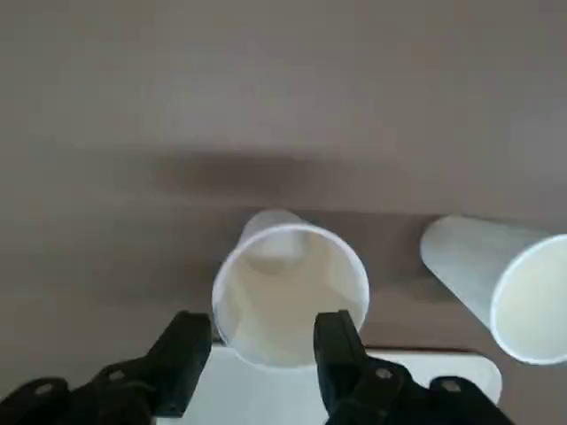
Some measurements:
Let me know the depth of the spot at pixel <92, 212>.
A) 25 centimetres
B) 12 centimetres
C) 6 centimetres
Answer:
A) 25 centimetres
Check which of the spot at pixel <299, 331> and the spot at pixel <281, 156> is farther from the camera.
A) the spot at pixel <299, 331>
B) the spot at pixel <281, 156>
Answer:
B) the spot at pixel <281, 156>
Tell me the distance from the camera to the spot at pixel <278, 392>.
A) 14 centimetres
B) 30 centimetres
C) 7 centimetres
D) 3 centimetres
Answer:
B) 30 centimetres
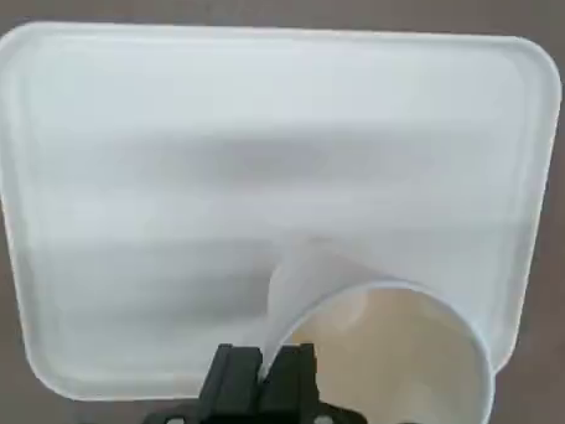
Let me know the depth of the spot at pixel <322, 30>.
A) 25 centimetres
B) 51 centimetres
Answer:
A) 25 centimetres
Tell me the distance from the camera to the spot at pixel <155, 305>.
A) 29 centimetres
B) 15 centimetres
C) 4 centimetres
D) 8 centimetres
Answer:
A) 29 centimetres
